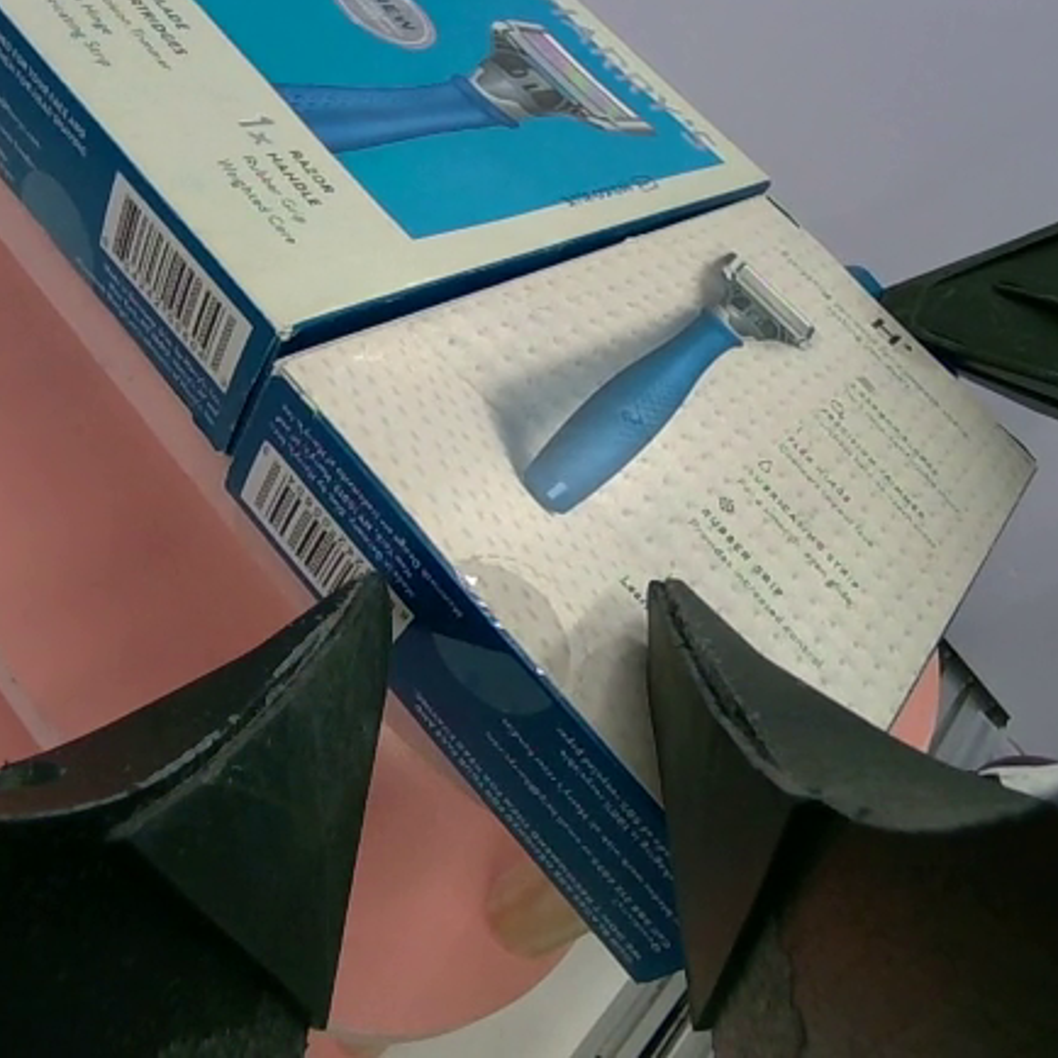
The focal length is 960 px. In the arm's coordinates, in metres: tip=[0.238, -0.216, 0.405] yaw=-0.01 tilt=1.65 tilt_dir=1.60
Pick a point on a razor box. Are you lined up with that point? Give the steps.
Razor box: at (691, 405)
Going straight down, the gripper lands at: (521, 594)
Gap right in the picture ~ 0.032 m
Gap up in the picture ~ 0.056 m
Picture right, in the arm's axes = (cos(yaw), sin(yaw)) = (cos(-0.01), sin(-0.01)) = (1.000, -0.010)
Picture up, in the arm's axes = (-sin(yaw), cos(yaw)) = (0.010, 1.000)
Move = gap right * picture right + gap up * picture up = 0.032 * (1.000, -0.010) + 0.056 * (0.010, 1.000) = (0.033, 0.056) m
Goal = tip + move = (0.238, -0.216) + (0.033, 0.056) = (0.271, -0.160) m
Distance to move = sqrt(0.033**2 + 0.056**2) = 0.065 m
Lined up (within 0.02 m)? 0.065 >= 0.02, so no
